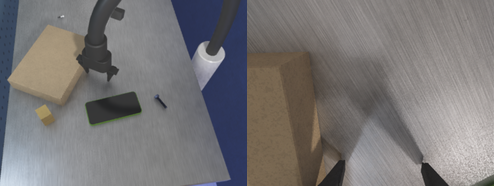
For this photo, is the surface at <458, 158> or the surface at <376, 58> closer to the camera?

surface at <376, 58>

For this photo, is the surface at <446, 140> or the surface at <273, 69> closer to the camera?

surface at <273, 69>

For this photo, is the surface at <423, 27> or the surface at <366, 120> closer to the camera?

surface at <423, 27>

